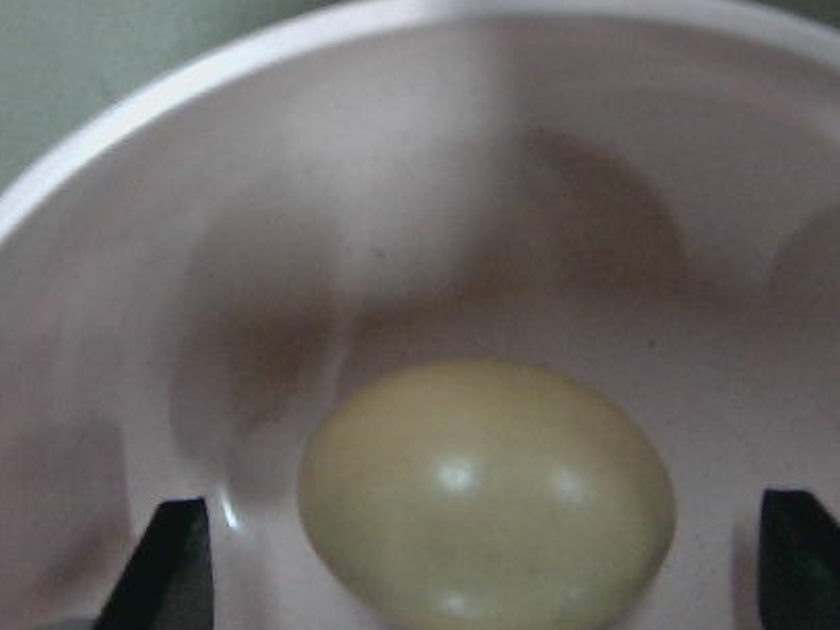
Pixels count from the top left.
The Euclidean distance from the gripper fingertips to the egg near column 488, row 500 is 3.1 centimeters.
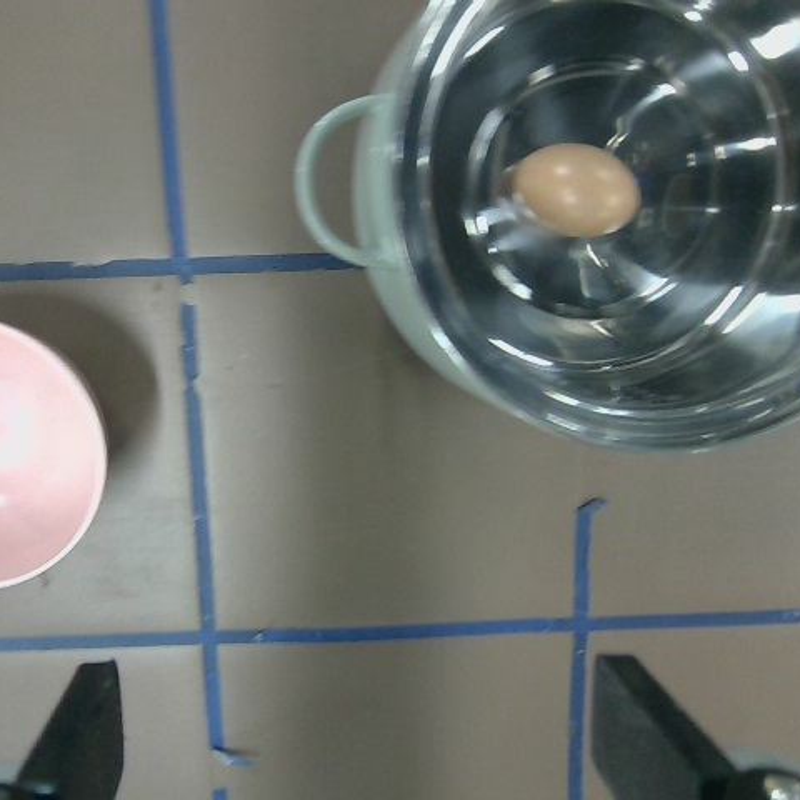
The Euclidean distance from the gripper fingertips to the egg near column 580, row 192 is 28.1 centimeters.
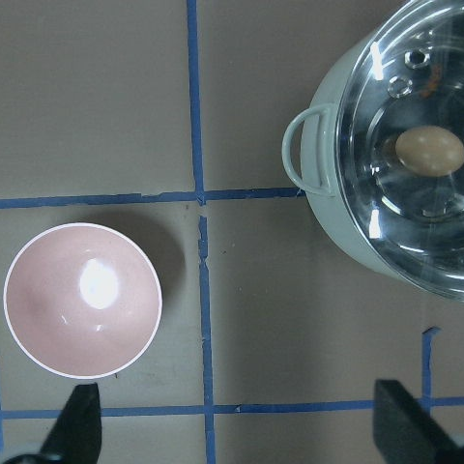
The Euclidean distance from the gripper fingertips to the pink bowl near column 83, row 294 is 34.5 centimeters.
